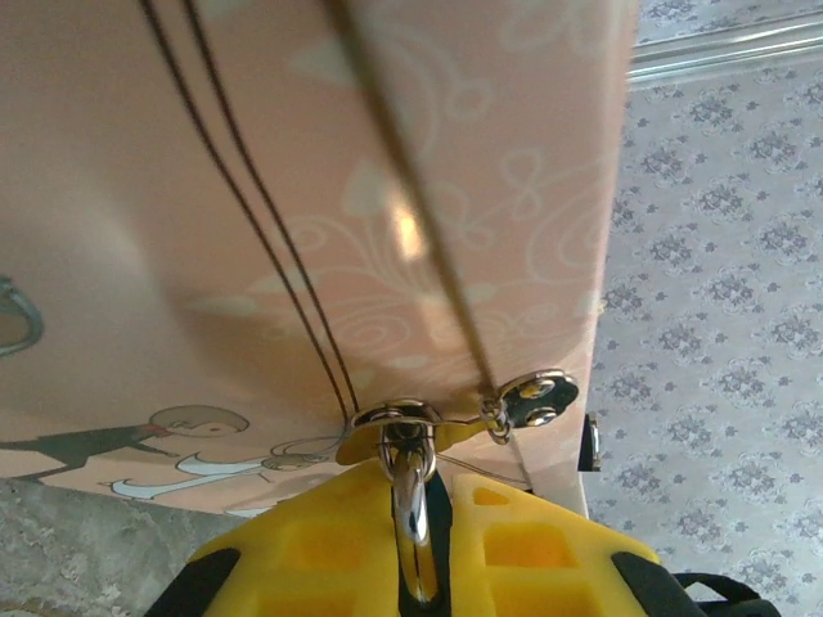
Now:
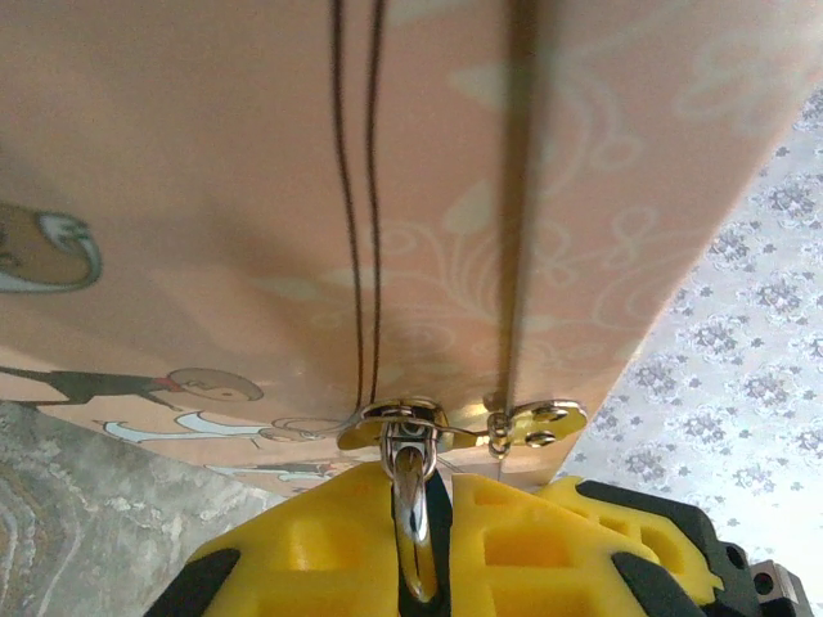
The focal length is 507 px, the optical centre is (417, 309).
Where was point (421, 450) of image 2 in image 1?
moved
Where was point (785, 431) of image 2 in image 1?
out of view
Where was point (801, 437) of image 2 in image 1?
out of view
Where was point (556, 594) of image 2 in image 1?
on the gripper
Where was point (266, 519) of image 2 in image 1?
on the gripper
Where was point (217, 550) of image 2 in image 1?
on the gripper
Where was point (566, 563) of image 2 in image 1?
on the gripper
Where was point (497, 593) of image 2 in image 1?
on the gripper
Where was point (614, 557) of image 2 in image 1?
on the gripper
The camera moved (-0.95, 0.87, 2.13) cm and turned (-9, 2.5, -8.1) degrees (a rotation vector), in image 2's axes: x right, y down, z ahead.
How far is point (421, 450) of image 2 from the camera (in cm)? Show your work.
Same point in image 1: it moved, so can't triangulate
Estimated depth ~ 7.6 cm
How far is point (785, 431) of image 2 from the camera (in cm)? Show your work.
Same point in image 1: out of view, so can't triangulate
Estimated depth ~ 62.1 cm
